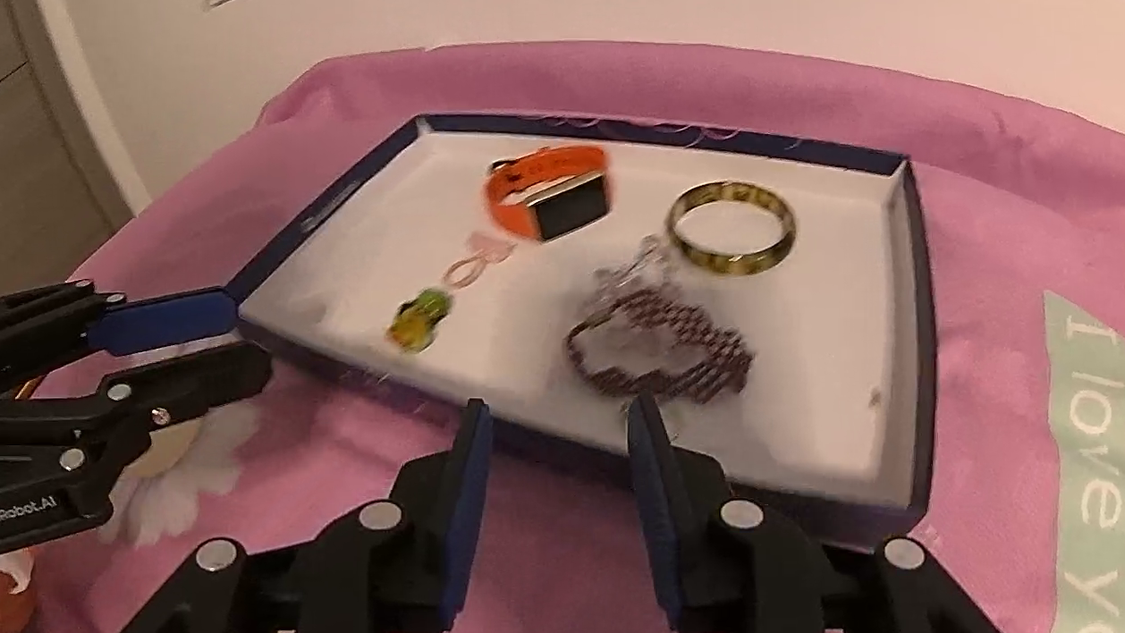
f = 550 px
How wide must the gripper open to fit around the orange watch seen at (576, 198)?
Answer:
approximately 60 mm
distance from camera to the orange watch seen at (576, 198)?
Answer:
approximately 261 mm
